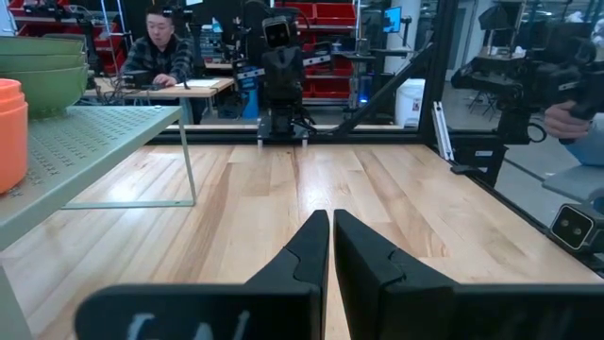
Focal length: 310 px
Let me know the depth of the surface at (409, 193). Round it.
53 cm
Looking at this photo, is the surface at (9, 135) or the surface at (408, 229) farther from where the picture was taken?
the surface at (408, 229)
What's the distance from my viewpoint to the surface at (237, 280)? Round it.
33 cm
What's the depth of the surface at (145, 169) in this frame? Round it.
60 cm
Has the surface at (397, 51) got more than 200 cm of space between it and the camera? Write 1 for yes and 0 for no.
1
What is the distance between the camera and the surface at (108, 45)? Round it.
338 cm
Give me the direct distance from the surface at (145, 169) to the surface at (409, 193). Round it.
50 cm
